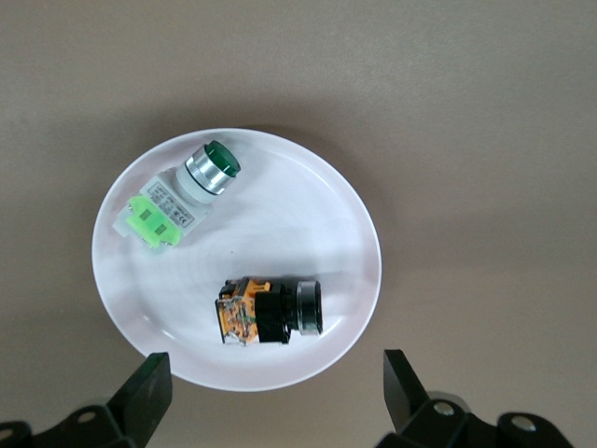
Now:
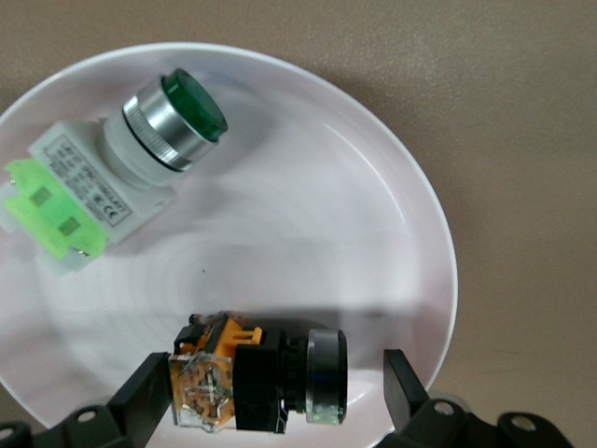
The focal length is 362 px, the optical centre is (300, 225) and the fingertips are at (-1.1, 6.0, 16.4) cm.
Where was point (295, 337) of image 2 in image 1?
[289, 287]
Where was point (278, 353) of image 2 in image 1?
[280, 295]
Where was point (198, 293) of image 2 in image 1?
[229, 266]
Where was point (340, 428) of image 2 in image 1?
[321, 340]
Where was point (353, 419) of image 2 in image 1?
[329, 338]
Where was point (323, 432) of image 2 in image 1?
[310, 342]
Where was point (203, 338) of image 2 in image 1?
[235, 291]
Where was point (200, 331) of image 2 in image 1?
[233, 288]
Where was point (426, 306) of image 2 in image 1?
[366, 260]
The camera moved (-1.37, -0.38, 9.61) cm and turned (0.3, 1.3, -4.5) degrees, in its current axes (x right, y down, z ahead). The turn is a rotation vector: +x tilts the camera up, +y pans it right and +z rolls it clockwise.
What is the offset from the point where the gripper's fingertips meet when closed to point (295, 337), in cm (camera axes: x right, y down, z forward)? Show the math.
In image 1: (289, 287)
Lens distortion: small
With the camera's turn undone = (289, 287) rotated by (-0.3, -1.3, 4.5) degrees = (276, 288)
Parallax in y = 288 - 337 = -49 px
Pixels from centre = 288 - 225 = 63 px
Depth = (focal length * move down - pixels from centre * move ahead) / parallax = (362 * (-0.38) - 63 * 9.61) / (-49) = (-137.56 - 605.43) / (-49) = -742.99 / (-49) = 15.2 cm
Right of the camera = (x - centre x) * depth / focal length = (295 - 300) * 15.2 / 362 = -0.2 cm
Down from the camera = (y - centre y) * depth / focal length = (337 - 225) * 15.2 / 362 = 4.7 cm
Offset = (right, down, depth) - fingertips = (-0.2, 4.7, 15.2) - (-1.1, 6.0, 16.4) = (0.9, -1.3, -1.2) cm
Would the fingertips close on that exact spot? maybe
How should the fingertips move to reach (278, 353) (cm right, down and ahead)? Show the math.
In image 1: (280, 295)
Lens distortion: small
With the camera's turn undone = (280, 295) rotated by (-0.3, -1.3, 4.5) degrees = (266, 295)
Parallax in y = 295 - 353 = -58 px
Pixels from centre = 295 - 225 = 70 px
Depth = (focal length * move down - pixels from centre * move ahead) / parallax = (362 * (-0.38) - 70 * 9.61) / (-58) = (-137.56 - 672.7) / (-58) = -810.26 / (-58) = 14.0 cm
Right of the camera = (x - centre x) * depth / focal length = (278 - 300) * 14.0 / 362 = -0.9 cm
Down from the camera = (y - centre y) * depth / focal length = (353 - 225) * 14.0 / 362 = 5.0 cm
Offset = (right, down, depth) - fingertips = (-0.9, 5.0, 14.0) - (-1.1, 6.0, 16.4) = (0.2, -1.0, -2.4) cm
Would the fingertips close on that exact spot? maybe
